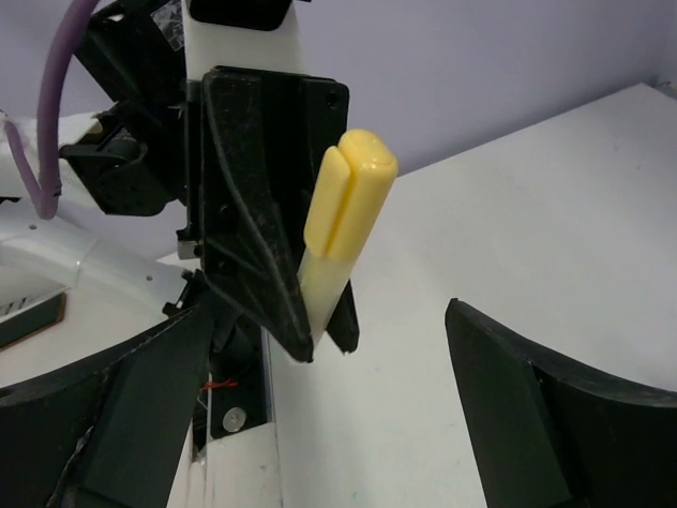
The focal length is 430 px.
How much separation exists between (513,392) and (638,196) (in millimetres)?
590

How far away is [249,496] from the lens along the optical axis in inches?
16.85

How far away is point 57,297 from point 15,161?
544mm

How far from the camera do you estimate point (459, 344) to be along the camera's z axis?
5.26 inches

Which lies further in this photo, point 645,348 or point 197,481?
point 197,481

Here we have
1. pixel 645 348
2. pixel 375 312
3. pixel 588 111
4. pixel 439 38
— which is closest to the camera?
pixel 645 348

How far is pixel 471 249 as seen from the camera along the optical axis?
571mm

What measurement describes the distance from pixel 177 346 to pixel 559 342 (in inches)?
17.21

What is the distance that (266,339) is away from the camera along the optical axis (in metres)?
0.573

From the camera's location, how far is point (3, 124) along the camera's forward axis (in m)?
0.330

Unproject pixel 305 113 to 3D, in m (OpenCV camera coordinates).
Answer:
(-0.015, -0.064, 0.193)

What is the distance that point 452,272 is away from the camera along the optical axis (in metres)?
0.554

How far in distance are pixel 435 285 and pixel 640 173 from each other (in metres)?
0.329

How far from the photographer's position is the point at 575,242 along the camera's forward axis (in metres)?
0.527

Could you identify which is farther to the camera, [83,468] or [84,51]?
[84,51]

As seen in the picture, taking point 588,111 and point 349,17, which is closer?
point 349,17

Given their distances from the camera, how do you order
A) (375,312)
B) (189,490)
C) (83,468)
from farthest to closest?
(375,312) → (189,490) → (83,468)

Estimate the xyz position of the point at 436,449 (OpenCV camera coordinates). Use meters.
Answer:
(0.096, 0.192, 0.411)

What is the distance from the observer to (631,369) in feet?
1.332

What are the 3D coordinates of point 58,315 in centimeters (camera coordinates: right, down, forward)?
(-49.1, 10.8, 73.9)

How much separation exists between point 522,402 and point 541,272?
476 mm

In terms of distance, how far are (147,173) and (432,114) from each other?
0.525 m

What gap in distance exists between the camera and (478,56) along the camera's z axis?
0.639 meters
